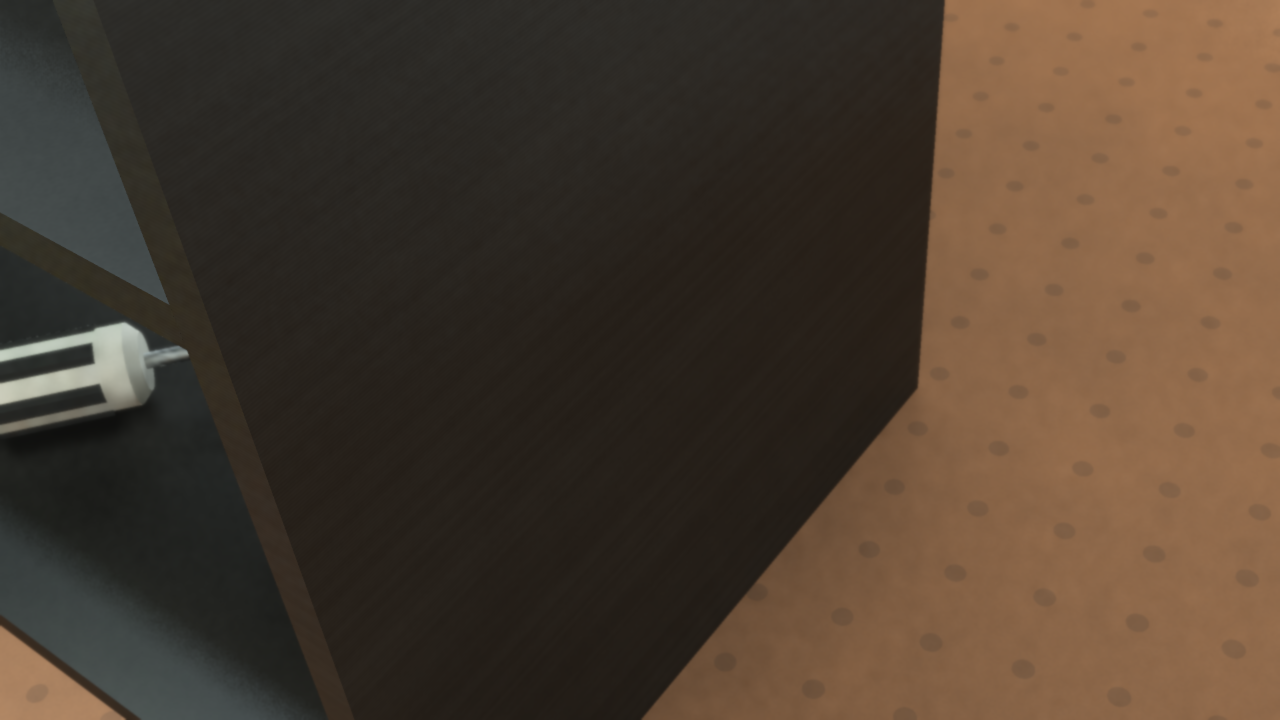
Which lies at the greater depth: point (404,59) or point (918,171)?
Point (918,171)
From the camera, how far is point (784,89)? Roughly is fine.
276 millimeters
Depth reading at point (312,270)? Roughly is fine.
194 millimeters
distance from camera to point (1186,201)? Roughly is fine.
440 millimeters
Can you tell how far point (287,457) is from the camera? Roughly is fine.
204 millimeters
